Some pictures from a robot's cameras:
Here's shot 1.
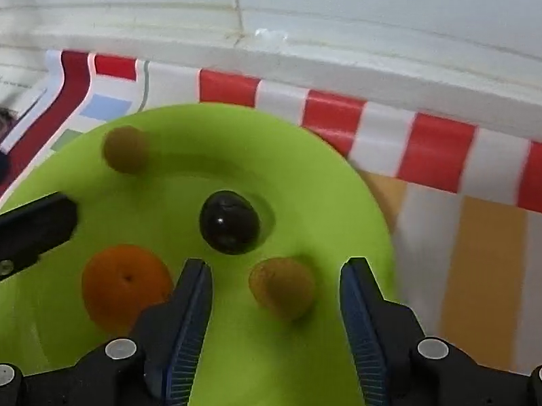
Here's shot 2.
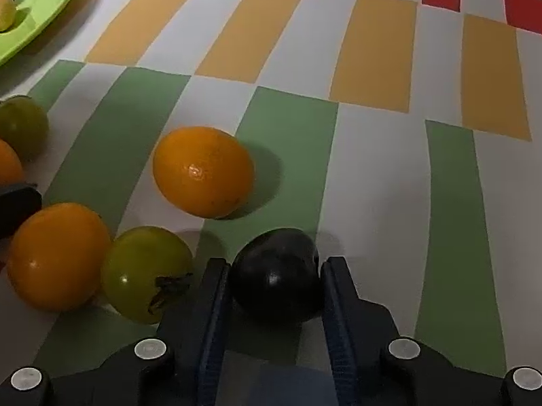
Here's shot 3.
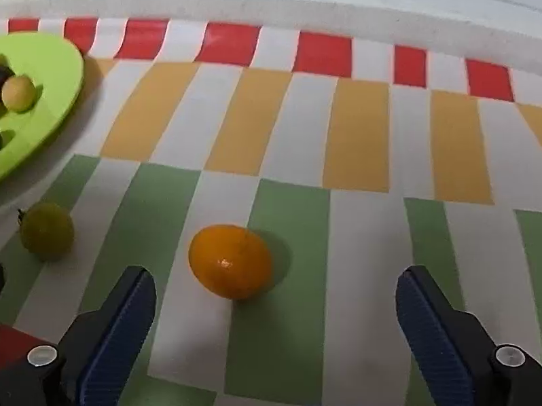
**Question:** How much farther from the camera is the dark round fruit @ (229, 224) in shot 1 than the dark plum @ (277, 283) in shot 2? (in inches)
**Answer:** 3in

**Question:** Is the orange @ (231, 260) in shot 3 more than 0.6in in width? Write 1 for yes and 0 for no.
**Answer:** 1

